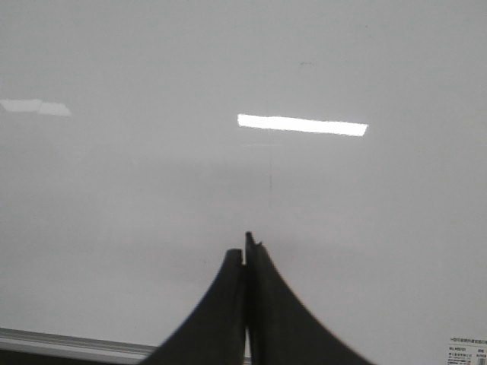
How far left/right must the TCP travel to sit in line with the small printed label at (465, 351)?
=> Right 16.9 centimetres
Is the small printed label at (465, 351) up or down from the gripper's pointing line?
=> Down
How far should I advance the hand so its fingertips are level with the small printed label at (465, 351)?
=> About 12.7 centimetres
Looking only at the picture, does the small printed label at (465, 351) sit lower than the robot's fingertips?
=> Yes
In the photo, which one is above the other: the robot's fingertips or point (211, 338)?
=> The robot's fingertips
